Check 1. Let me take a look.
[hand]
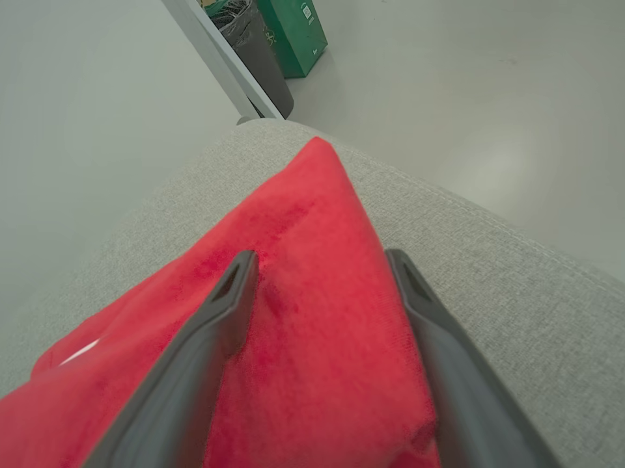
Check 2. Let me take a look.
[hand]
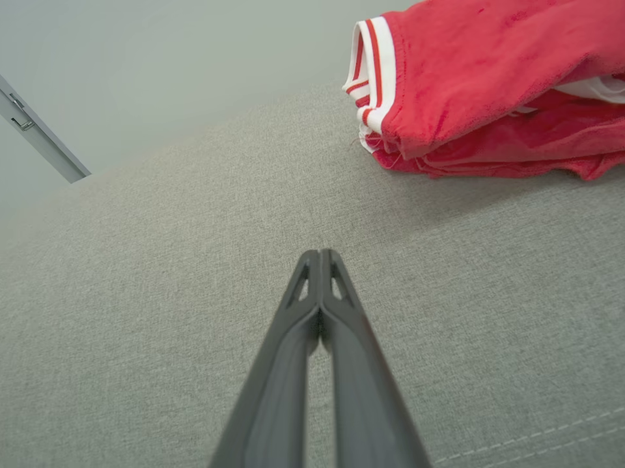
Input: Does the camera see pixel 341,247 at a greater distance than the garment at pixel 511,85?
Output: yes
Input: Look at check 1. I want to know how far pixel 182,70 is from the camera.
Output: Approximately 532 millimetres.
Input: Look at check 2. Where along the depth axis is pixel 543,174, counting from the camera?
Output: Looks like 187 millimetres.
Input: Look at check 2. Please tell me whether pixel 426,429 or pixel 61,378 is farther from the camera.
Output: Pixel 61,378, by depth.
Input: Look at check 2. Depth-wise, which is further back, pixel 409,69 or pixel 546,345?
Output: The farther one is pixel 409,69.
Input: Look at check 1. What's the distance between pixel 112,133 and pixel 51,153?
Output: Best guess: 93 millimetres.
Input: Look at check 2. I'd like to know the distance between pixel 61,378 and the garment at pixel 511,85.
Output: Roughly 325 millimetres.
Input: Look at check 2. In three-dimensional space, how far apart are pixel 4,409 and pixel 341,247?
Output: Approximately 270 millimetres.
